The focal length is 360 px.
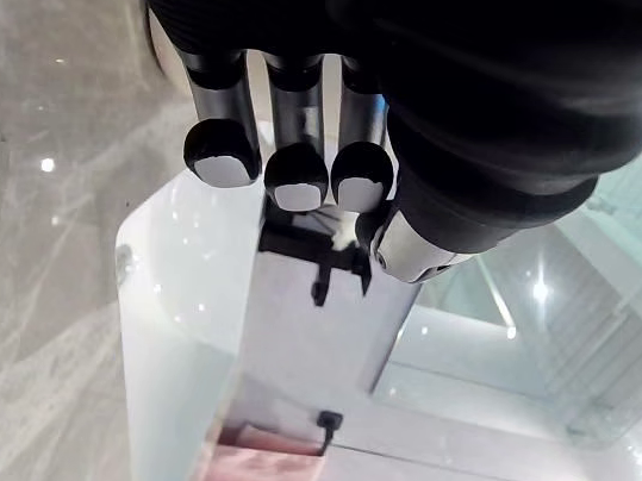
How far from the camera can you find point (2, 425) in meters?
0.148

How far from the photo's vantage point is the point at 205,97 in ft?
0.346

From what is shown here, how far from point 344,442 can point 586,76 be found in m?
1.091

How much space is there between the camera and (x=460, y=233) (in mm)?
85

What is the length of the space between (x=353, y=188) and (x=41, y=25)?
0.359 feet

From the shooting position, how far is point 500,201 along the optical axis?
66 millimetres

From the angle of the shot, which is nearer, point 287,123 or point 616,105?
point 616,105

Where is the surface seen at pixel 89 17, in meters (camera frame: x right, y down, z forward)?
(-0.083, -0.080, 0.133)

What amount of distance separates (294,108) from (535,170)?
0.078 meters

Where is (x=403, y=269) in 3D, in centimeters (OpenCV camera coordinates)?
(2.7, 1.0, 11.7)

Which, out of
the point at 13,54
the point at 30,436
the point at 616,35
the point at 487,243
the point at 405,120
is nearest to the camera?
the point at 616,35

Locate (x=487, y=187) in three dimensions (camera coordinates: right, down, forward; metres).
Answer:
(0.031, -0.010, 0.065)

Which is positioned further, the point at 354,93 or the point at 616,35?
the point at 354,93

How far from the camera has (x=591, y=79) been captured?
0.047 meters

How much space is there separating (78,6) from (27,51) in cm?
2.7

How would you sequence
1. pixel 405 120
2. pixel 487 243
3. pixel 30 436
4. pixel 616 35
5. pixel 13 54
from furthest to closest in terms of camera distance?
pixel 30 436
pixel 13 54
pixel 487 243
pixel 405 120
pixel 616 35

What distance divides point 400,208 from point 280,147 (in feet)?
0.170

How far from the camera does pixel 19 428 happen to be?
0.157 metres

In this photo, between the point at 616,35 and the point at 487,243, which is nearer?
the point at 616,35

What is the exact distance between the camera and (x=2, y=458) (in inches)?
6.04

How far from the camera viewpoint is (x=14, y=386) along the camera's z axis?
5.85 inches

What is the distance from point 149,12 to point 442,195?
0.168 metres

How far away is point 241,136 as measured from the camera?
0.362 ft
